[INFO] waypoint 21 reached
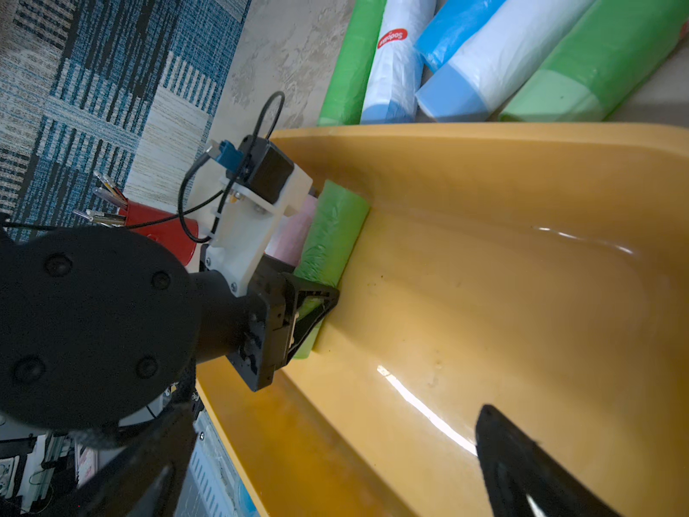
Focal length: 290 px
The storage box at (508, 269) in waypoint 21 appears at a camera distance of 19cm.
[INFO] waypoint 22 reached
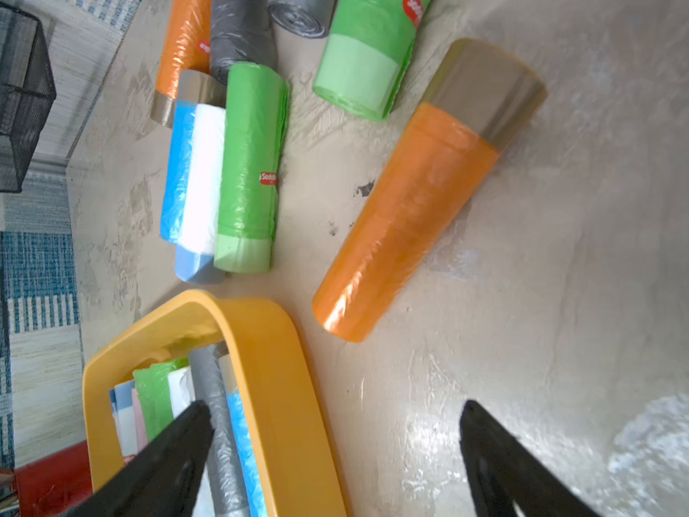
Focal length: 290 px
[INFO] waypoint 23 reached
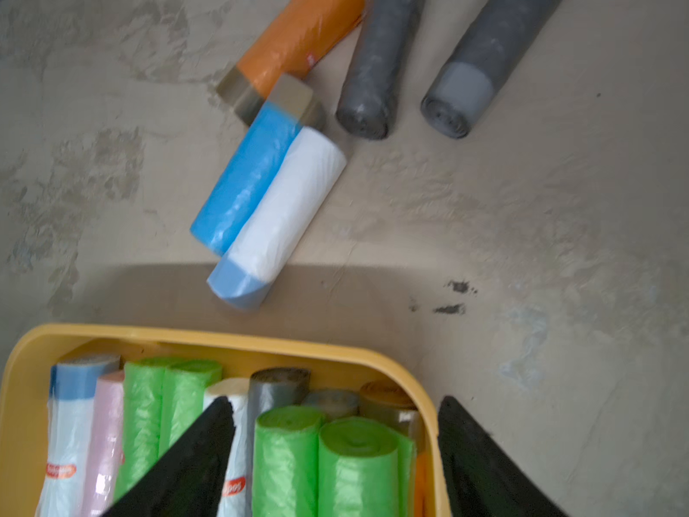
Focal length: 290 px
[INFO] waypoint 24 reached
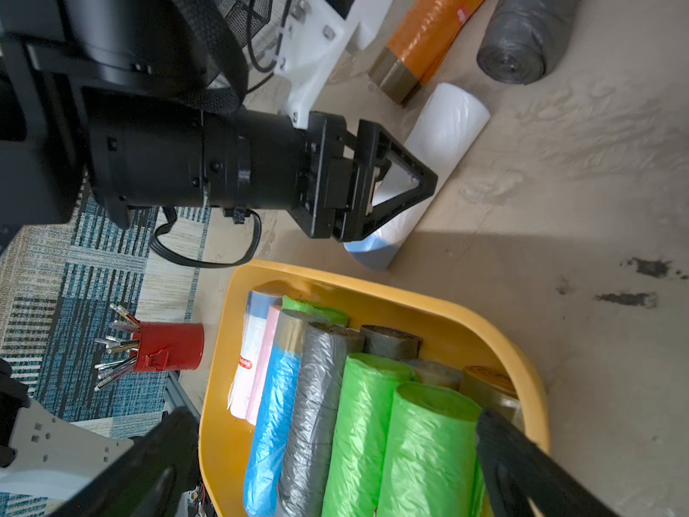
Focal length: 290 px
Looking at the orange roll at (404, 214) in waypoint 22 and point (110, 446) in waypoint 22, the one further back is point (110, 446) in waypoint 22.
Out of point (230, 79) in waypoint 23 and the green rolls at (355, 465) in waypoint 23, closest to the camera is the green rolls at (355, 465) in waypoint 23.
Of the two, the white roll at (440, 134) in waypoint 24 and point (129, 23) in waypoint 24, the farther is the white roll at (440, 134) in waypoint 24.
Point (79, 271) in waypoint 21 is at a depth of 9cm.
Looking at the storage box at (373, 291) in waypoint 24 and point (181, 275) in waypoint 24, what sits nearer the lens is the storage box at (373, 291) in waypoint 24.
